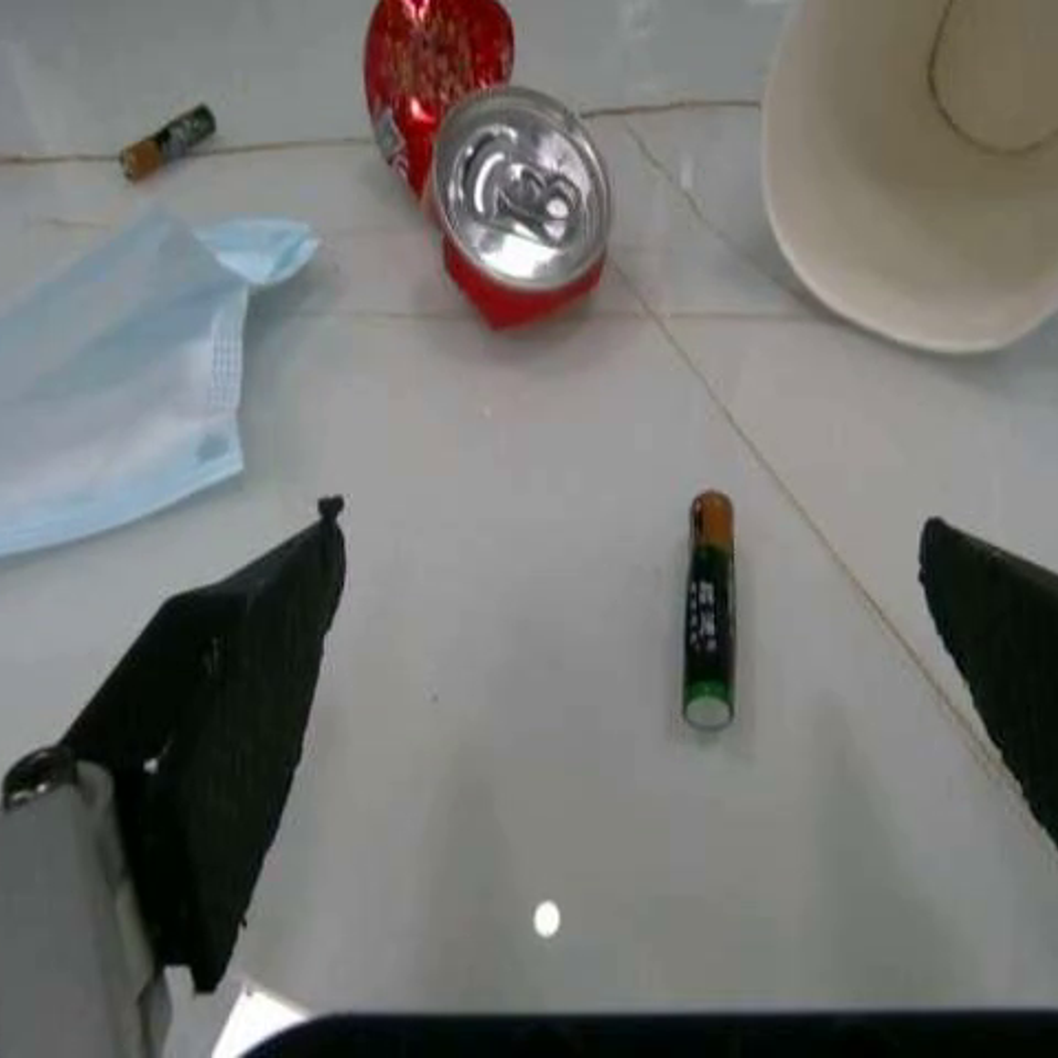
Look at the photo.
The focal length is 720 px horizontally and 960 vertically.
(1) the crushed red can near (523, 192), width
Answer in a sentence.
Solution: The true width of the crushed red can near (523, 192) is 0.052 m.
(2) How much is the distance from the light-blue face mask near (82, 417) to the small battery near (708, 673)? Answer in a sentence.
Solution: Measured point to point, the light-blue face mask near (82, 417) and the small battery near (708, 673) are 0.190 m apart.
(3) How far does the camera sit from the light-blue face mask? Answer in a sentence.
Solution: Along the camera's viewing axis, the light-blue face mask is 0.211 m out.
